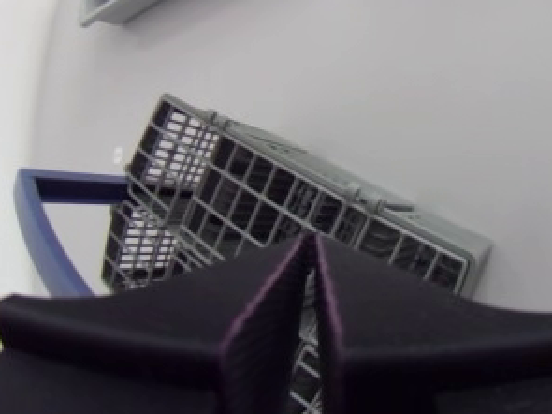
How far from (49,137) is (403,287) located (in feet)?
2.236

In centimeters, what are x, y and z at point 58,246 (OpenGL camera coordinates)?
(-9.3, -2.0, -16.5)

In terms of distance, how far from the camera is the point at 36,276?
63.1 cm

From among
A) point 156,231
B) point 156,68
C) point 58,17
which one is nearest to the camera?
point 156,231

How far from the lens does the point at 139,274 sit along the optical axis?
0.275 meters

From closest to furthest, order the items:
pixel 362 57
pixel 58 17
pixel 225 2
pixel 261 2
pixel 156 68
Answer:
pixel 362 57
pixel 261 2
pixel 225 2
pixel 156 68
pixel 58 17

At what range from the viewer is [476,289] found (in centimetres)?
26.5

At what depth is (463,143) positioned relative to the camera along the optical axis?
10.67 inches

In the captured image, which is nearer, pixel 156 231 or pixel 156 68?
pixel 156 231

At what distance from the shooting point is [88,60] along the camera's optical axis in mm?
559

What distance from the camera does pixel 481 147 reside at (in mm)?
263

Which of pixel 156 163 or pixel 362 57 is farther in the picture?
pixel 362 57

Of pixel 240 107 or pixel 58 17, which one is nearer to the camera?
pixel 240 107

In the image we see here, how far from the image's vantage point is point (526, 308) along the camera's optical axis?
0.244 meters

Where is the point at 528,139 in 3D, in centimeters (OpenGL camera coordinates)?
(16.8, 4.0, -24.5)

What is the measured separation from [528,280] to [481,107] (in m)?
0.124

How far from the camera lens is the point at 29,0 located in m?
0.624

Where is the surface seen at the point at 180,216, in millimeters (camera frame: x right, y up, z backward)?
(-58, -7, -255)

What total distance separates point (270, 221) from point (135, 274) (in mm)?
115

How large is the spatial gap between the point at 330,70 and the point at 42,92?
0.566m

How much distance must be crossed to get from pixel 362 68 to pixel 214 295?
289 millimetres

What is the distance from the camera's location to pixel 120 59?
508 mm

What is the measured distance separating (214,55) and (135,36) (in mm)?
158
